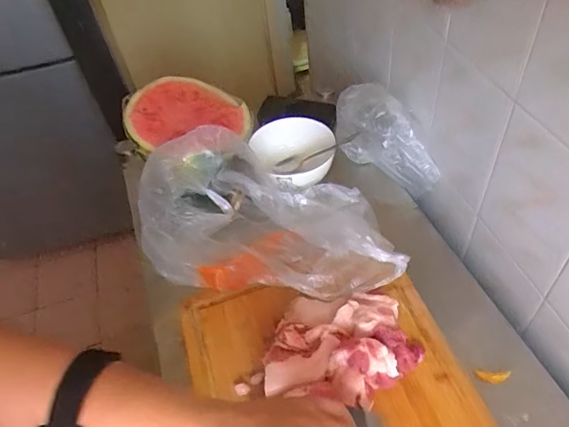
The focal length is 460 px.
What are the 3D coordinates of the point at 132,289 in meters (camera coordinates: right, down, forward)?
(-0.484, 0.242, 1.501)

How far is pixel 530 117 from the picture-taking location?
50.4 cm

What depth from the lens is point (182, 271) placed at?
1.920 feet

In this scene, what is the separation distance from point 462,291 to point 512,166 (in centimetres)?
17.7

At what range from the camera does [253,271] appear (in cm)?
56.3

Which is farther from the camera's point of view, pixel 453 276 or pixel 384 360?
pixel 453 276

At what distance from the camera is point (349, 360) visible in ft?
1.607

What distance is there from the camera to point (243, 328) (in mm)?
571

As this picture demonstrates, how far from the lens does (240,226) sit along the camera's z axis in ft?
2.316

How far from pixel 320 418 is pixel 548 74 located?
400 millimetres

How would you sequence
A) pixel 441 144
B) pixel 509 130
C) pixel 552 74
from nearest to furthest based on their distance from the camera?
pixel 552 74
pixel 509 130
pixel 441 144

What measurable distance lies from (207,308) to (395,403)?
26.0cm

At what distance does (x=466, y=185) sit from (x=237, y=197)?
356 millimetres

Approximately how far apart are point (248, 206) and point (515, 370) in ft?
1.445

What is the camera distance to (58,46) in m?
1.160

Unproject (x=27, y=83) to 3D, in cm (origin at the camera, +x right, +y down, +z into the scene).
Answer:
(-63.6, -32.3, 118.7)

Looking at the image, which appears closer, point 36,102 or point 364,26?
point 364,26

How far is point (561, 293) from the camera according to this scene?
527 millimetres

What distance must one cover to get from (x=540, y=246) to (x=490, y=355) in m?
0.148

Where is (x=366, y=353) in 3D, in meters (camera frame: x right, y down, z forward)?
(0.087, 0.150, 0.488)

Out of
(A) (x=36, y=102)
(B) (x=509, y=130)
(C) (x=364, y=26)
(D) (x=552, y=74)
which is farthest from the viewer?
(A) (x=36, y=102)

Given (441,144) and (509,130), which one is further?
(441,144)

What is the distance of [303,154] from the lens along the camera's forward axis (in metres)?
0.782
